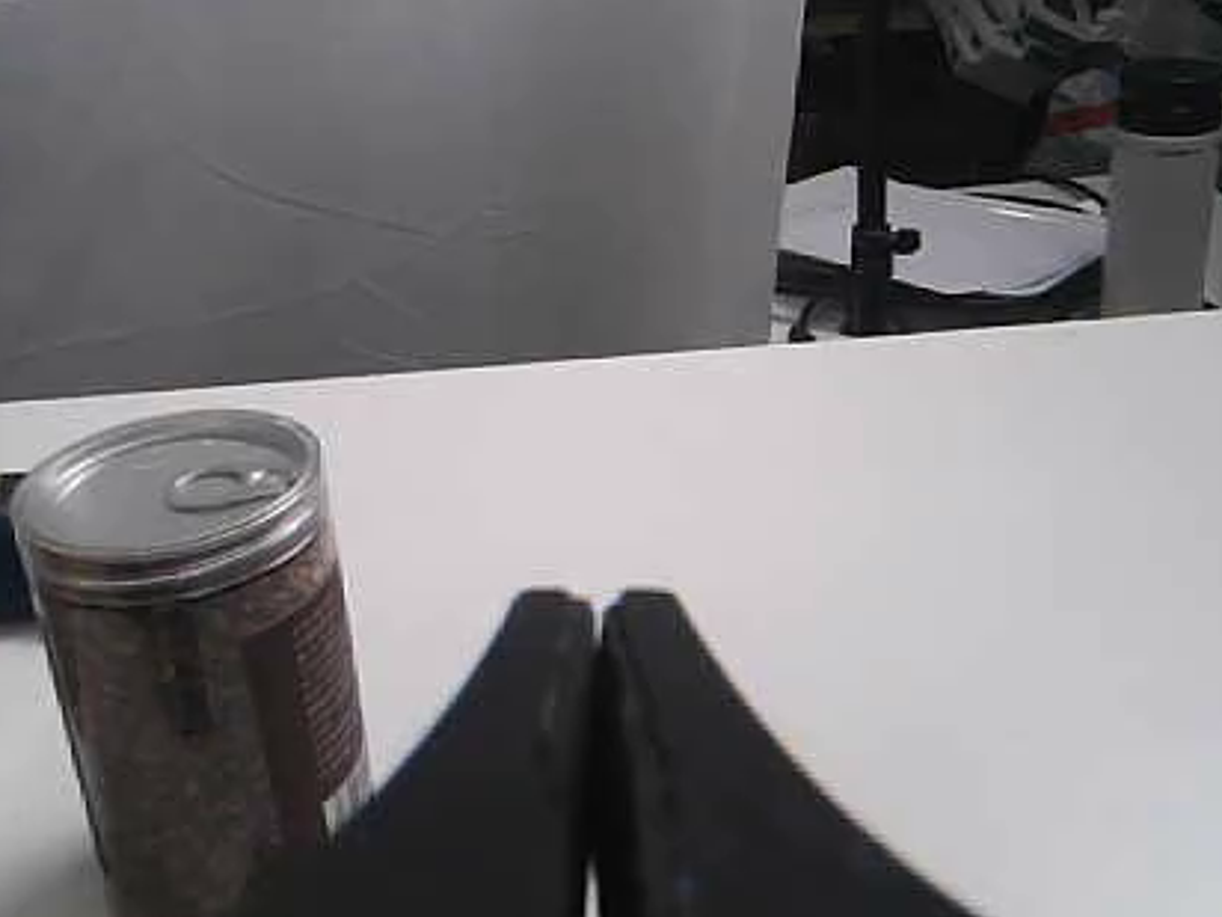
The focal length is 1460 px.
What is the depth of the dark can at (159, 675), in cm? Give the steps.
Real span ≈ 7.3 cm
Edges: (58, 701), (349, 629)
Span in pixels = sqrt((349 - 58)^2 + (701 - 629)^2) = 300 px
Depth = focal length * real span / span in pixels = 1460 * 7.3 / 300 = 35.5 cm
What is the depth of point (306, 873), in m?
0.074
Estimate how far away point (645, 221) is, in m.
1.041
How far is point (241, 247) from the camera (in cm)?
105.5
